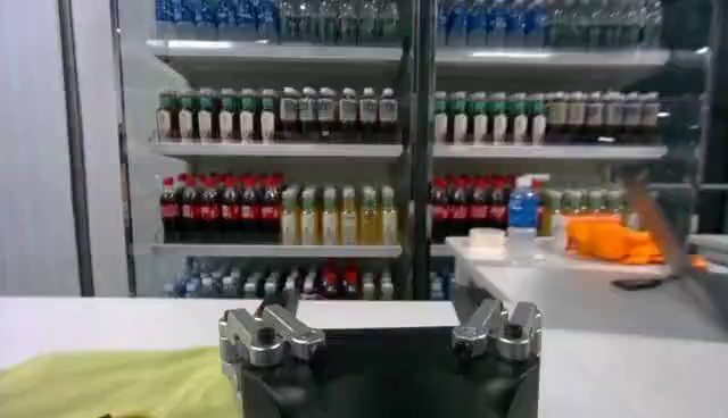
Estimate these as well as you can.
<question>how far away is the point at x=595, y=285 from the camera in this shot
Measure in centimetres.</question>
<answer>73.4 centimetres.</answer>
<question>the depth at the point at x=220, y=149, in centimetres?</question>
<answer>The depth is 130.7 centimetres.</answer>
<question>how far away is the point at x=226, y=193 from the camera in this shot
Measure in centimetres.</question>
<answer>The camera is 133.6 centimetres from the point at x=226, y=193.</answer>
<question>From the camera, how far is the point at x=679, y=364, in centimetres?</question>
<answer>Approximately 43.8 centimetres.</answer>
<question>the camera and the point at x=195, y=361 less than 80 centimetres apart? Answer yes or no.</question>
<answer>yes</answer>
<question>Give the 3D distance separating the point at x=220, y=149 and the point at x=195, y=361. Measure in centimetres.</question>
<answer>Somewhere around 102.2 centimetres.</answer>
